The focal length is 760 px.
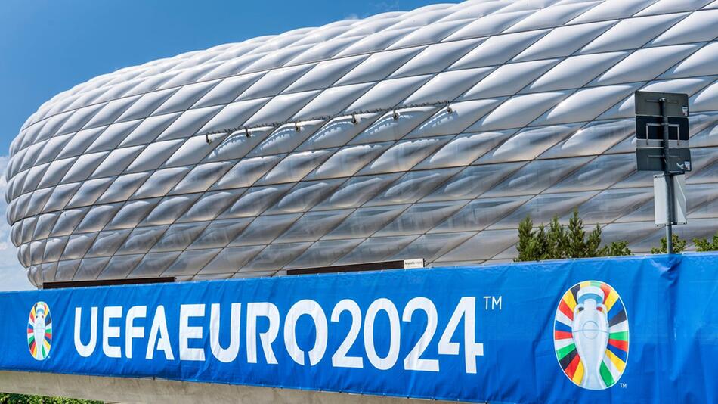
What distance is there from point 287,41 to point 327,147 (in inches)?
229

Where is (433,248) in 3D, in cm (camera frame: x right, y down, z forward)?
(268, 167, 2741)

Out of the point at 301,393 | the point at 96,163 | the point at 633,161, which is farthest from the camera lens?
the point at 96,163

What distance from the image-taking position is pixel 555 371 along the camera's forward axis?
8203 millimetres

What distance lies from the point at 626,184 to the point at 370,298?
17.0 m

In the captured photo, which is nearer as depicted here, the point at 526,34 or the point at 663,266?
the point at 663,266

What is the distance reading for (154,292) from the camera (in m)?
13.0

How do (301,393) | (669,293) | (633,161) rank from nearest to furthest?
(669,293) < (301,393) < (633,161)

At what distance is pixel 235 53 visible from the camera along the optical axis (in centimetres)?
3238

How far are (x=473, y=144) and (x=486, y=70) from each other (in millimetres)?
2621

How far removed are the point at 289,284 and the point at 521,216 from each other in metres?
16.3

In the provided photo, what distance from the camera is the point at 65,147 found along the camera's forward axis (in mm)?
34281

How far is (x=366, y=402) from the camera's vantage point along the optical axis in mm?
10172

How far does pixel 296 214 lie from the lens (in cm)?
2897

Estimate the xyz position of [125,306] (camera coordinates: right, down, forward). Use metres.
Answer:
(-4.14, 1.85, 13.46)

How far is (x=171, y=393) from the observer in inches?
488

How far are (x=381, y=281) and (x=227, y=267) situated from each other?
21.2 meters

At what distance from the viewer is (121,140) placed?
32312 millimetres

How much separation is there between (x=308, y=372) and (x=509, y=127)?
55.6ft

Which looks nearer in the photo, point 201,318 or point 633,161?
point 201,318

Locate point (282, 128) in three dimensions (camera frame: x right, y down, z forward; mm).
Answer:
(-2918, -2774, 28953)

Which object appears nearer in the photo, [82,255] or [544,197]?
[544,197]

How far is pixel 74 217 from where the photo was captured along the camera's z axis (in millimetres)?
33750
